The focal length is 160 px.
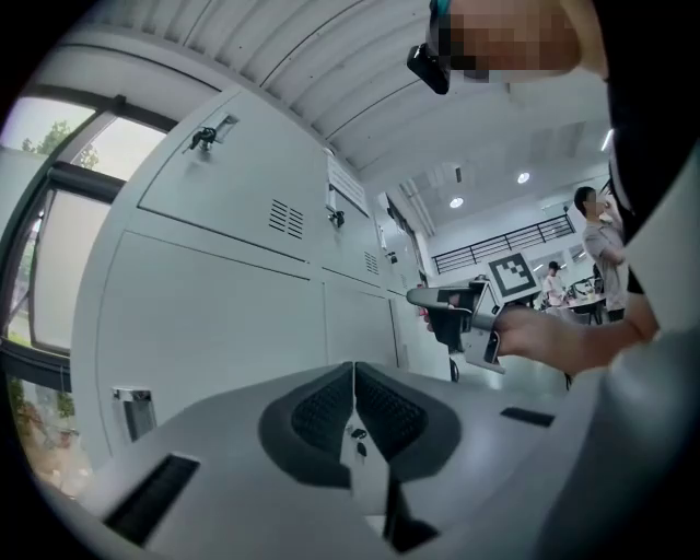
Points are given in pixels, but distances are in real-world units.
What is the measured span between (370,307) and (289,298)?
0.233 m

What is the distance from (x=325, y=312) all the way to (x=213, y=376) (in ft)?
0.627

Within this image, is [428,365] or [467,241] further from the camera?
[467,241]

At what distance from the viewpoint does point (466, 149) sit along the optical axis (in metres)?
1.082

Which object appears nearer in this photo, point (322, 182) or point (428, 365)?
point (322, 182)

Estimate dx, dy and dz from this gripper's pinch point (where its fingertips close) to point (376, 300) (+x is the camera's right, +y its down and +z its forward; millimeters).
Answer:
(66, -1, 349)

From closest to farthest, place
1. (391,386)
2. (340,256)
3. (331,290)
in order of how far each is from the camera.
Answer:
(391,386) < (331,290) < (340,256)

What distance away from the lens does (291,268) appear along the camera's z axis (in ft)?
0.829

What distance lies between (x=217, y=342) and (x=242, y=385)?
55 millimetres

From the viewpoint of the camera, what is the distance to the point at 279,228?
25.2cm

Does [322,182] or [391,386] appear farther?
[322,182]

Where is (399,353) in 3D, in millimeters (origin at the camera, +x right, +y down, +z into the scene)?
(156, 229, 487)

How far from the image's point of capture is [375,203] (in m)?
0.707

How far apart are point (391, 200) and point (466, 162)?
2.314m

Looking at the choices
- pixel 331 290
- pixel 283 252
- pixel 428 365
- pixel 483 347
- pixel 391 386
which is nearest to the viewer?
pixel 391 386

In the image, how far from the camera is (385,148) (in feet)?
4.458

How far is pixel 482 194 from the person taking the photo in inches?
160.18

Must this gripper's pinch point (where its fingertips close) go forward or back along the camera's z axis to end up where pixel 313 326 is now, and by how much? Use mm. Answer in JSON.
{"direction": "forward", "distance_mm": 146}

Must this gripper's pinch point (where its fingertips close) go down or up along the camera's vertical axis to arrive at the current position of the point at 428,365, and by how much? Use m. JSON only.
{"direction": "down", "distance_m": 0.369}

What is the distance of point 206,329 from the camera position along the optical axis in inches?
5.35

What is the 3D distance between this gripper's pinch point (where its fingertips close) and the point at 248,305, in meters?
0.153

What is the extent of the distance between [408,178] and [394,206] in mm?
3417

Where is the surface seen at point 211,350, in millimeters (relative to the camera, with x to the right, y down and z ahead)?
(-143, 71, 134)

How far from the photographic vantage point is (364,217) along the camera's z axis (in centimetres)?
55.5

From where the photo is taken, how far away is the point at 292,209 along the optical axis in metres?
0.286

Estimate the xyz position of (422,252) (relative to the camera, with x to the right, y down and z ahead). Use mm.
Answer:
(2559, -1046, 5530)

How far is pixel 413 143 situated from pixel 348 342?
1.828m
